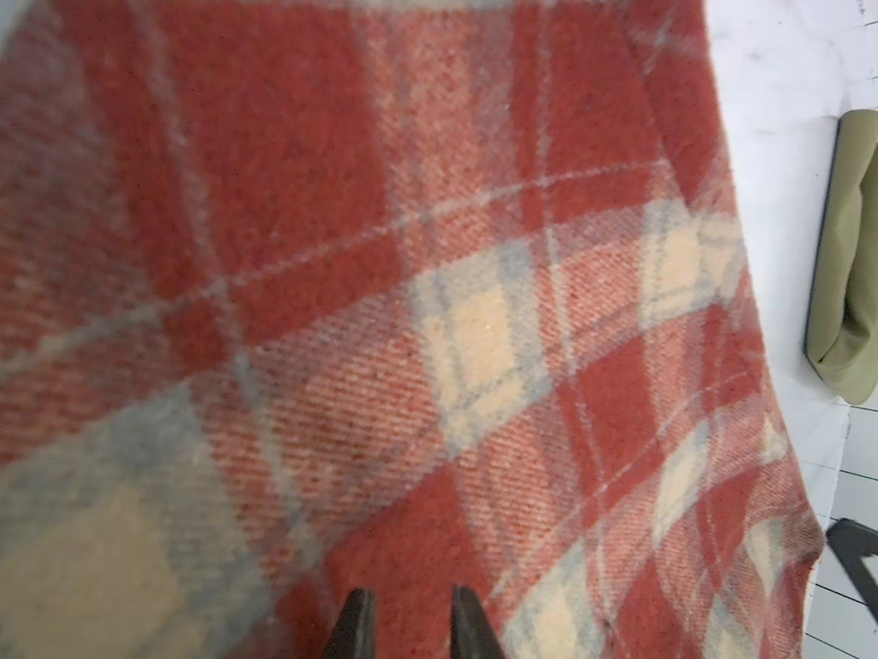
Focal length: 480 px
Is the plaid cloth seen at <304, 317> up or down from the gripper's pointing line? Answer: Up.
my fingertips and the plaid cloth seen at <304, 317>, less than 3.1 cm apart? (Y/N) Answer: N.
